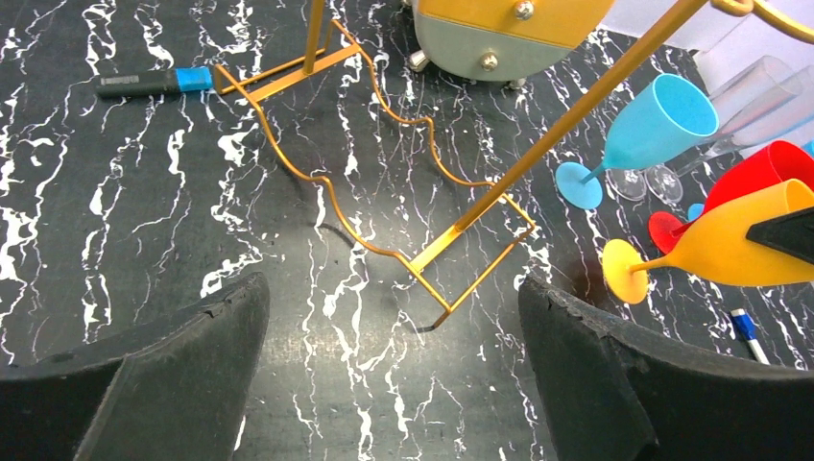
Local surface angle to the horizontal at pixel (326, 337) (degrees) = 0
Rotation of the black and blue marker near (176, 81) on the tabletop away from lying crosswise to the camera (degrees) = 24
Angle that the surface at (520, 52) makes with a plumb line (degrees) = 1
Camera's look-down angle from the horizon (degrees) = 58
